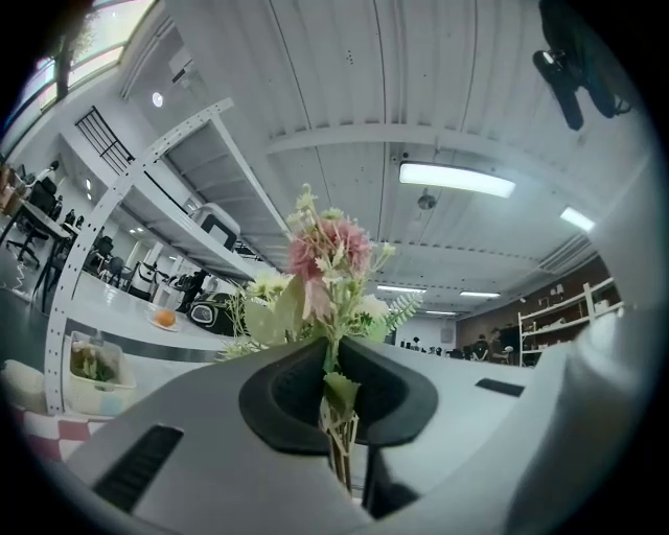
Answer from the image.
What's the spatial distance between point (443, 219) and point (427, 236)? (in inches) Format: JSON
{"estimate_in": 18.0}
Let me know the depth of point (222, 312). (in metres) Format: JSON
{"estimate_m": 0.785}
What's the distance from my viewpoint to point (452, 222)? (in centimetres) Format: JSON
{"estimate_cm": 197.5}
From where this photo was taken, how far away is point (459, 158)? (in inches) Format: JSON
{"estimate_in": 46.5}
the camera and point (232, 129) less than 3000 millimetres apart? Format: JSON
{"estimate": true}
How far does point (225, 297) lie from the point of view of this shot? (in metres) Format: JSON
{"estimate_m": 0.853}
